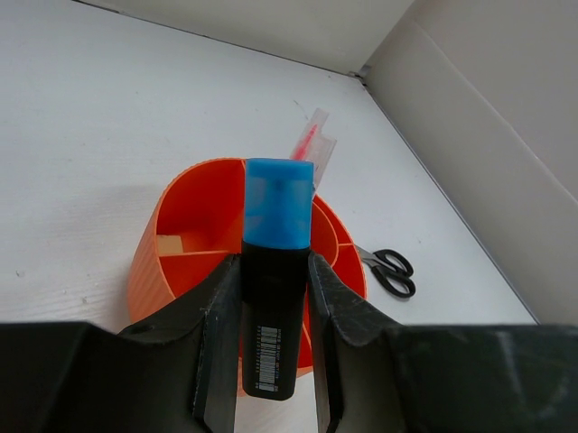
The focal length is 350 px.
Input: Work out how far point x=518, y=59 is from the camera's viewpoint. Measure in mm. A rough figure will do.
Output: 611 millimeters.
Input: Point x=170, y=55 is how far from the camera, in mm? A rough figure will do.
Output: 443 millimeters.
Input: Would you say point x=256, y=364 sits under 200 millimeters away from the camera?
Output: Yes.
Input: Distance between point x=518, y=59 and point x=364, y=87 please
Measure in mm. A rough figure will do.
Output: 309 millimeters.
Input: camera to point x=479, y=130 distance pls
Measure in mm. A rough figure will do.
Output: 673 millimeters.
Input: Between point x=493, y=73 and point x=479, y=130, how far is it, in mm? A rough figure will do.
Output: 102 millimeters.
